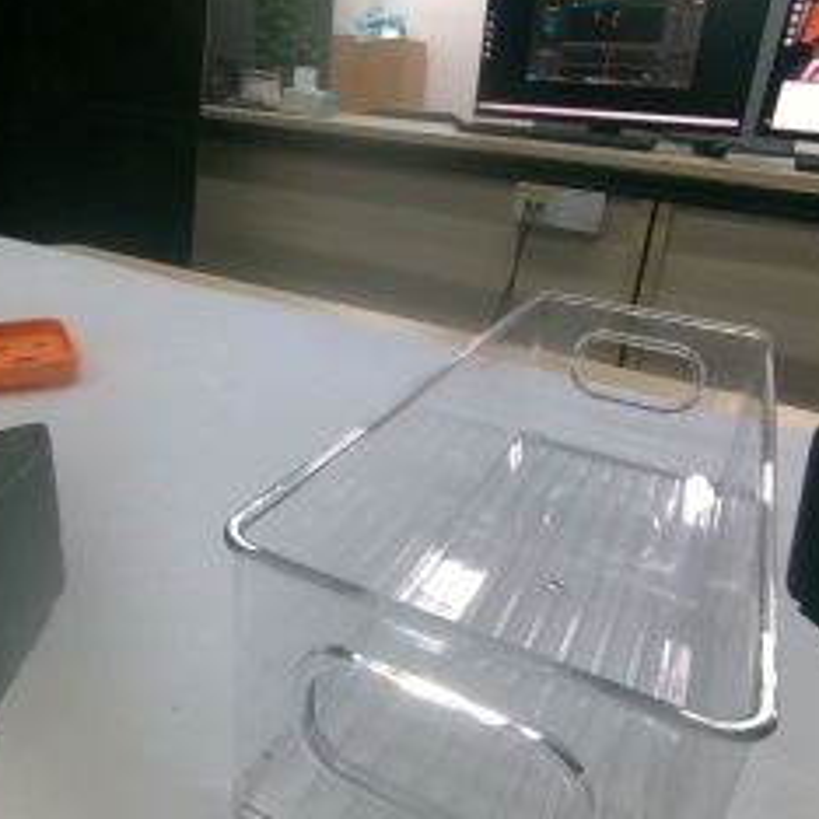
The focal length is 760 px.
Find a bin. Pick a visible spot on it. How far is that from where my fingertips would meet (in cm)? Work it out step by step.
Where the fingertips would meet: at (412, 441), depth ≈ 11.2 cm
Bin: at (523, 544), depth ≈ 28.8 cm
Forward = object depth - fingertip depth = 28.8 - 11.2 = 17.6 cm
Right of the fingertips ≈ 5.6 cm
Down from the fingertips ≈ 4.9 cm
Distance = √(forward² + right² + down²) = √(17.6² + 5.6² + 4.9²) = 19.1 cm
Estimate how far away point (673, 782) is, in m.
0.113
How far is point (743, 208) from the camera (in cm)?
103.7
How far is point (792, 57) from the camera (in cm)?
151.6
